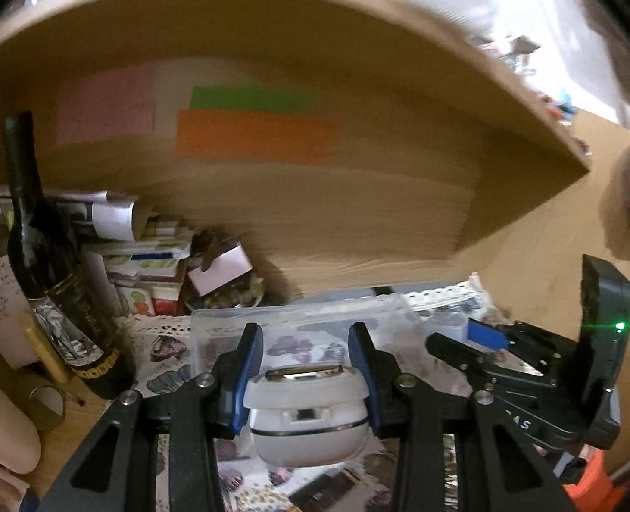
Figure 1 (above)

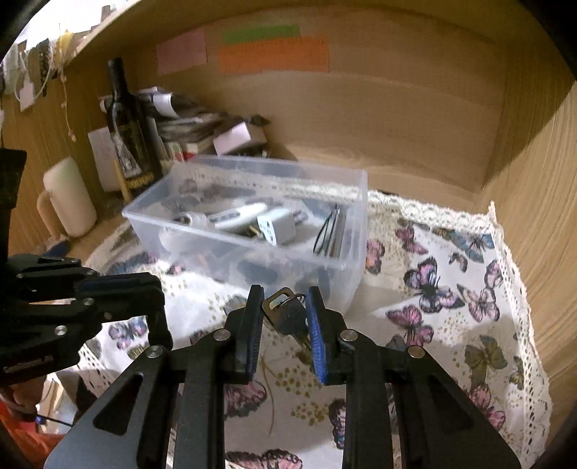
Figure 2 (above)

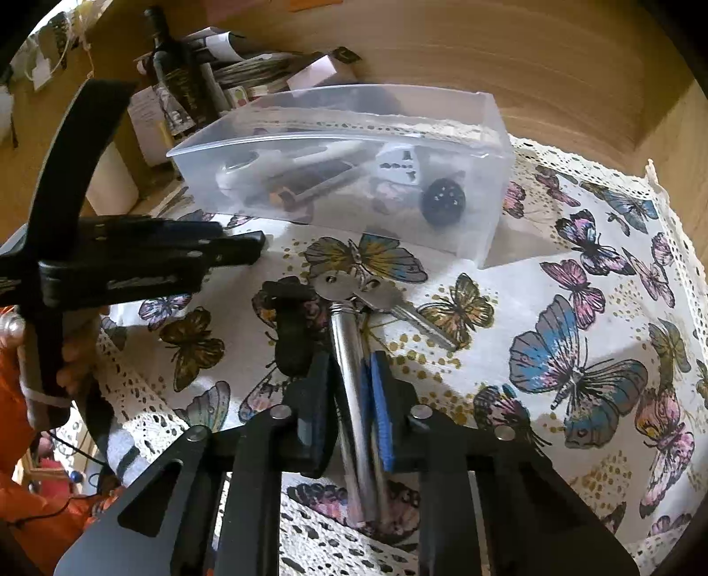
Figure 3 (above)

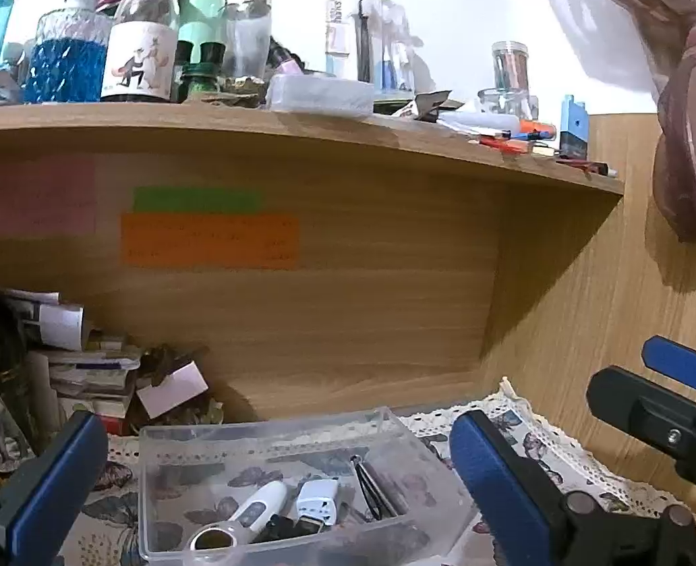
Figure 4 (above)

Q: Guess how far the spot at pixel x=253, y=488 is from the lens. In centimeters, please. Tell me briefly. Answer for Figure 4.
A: 37 centimeters from the camera.
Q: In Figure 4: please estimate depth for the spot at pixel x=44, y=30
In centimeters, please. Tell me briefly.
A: Close to 19 centimeters.
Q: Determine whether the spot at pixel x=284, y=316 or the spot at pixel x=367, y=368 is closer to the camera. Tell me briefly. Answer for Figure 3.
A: I'd say the spot at pixel x=367, y=368.
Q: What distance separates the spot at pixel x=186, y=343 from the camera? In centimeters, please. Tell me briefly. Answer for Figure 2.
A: Looks like 17 centimeters.
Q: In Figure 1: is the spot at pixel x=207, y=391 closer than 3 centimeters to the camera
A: no
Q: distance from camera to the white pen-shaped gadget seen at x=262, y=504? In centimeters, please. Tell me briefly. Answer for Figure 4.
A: Estimated at 33 centimeters.
